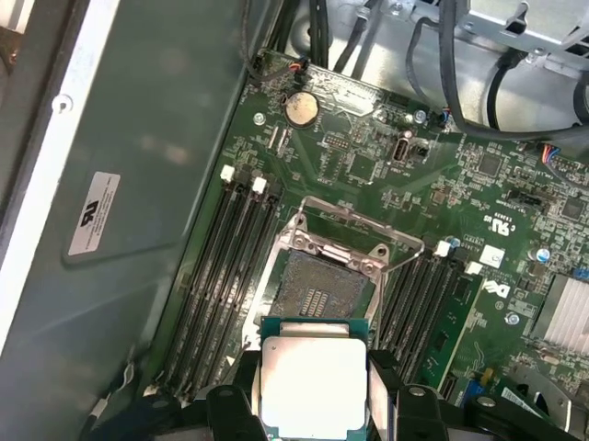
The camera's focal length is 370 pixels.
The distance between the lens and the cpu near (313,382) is 0.15 meters.
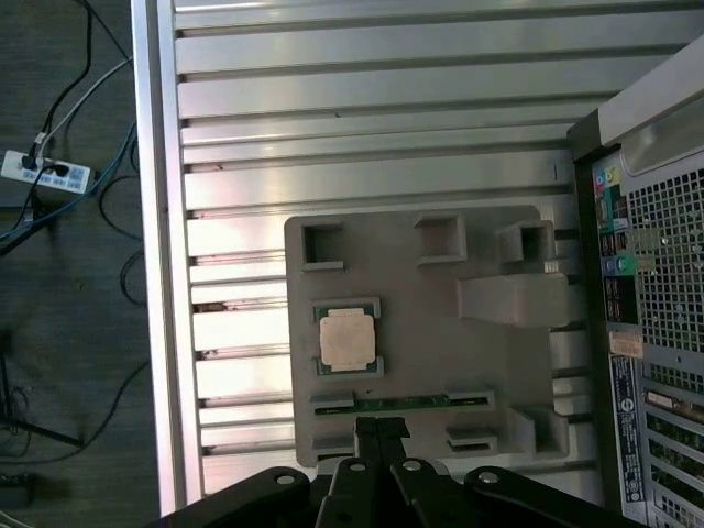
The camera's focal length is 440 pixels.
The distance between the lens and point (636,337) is 0.32 meters.
